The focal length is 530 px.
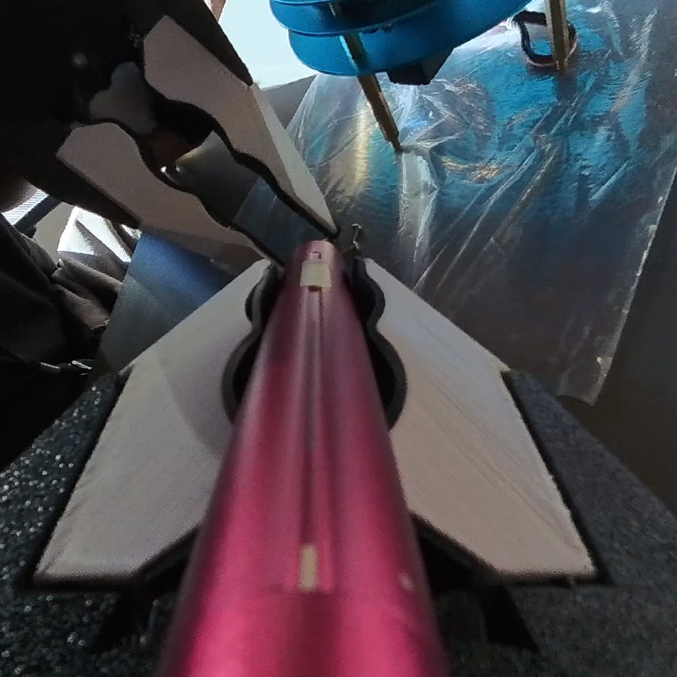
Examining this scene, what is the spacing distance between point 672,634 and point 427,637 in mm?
31

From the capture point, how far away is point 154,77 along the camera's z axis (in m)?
0.192

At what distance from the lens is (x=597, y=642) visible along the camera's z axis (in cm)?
5.9

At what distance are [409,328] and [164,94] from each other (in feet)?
0.484

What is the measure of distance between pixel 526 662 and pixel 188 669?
0.032m

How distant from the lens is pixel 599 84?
0.201 m

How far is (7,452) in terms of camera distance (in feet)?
1.055

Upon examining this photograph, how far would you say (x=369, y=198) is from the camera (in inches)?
8.79

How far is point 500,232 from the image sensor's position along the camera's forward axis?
0.616 feet

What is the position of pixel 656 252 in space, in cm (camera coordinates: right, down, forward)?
(9.5, -2.7, 16.1)

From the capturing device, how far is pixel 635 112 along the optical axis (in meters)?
0.188

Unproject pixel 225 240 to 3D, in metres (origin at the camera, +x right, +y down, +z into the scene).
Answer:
(-0.044, -0.039, 0.201)

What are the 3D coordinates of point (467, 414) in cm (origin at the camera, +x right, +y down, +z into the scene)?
(2.1, 1.1, 8.7)

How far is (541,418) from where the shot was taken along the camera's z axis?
3.40 inches

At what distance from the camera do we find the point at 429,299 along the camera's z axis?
18.7 centimetres
